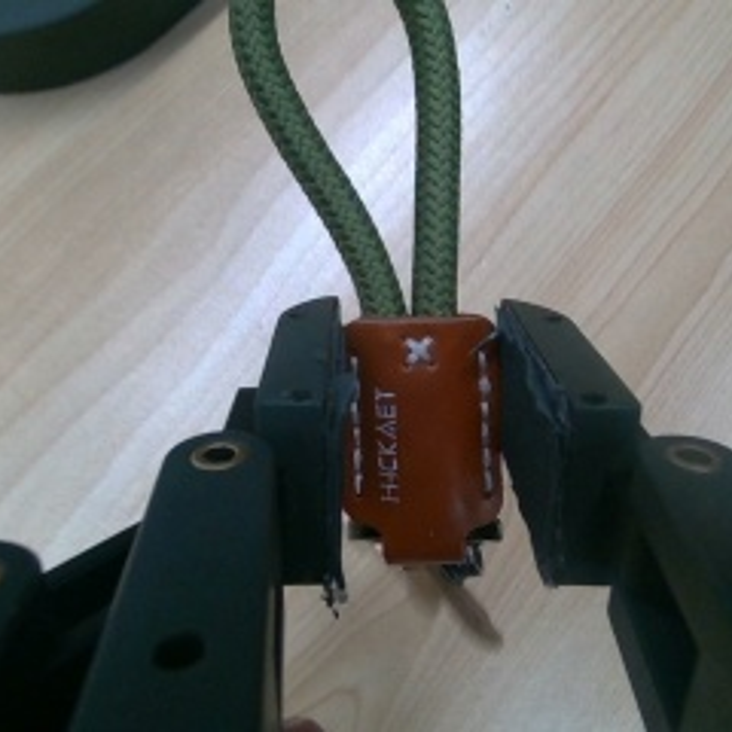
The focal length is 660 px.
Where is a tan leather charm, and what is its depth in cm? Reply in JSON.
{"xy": [425, 489], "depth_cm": 10.1}
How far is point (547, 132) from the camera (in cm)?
22.9
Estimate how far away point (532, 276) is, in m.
0.220
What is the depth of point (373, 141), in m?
0.224
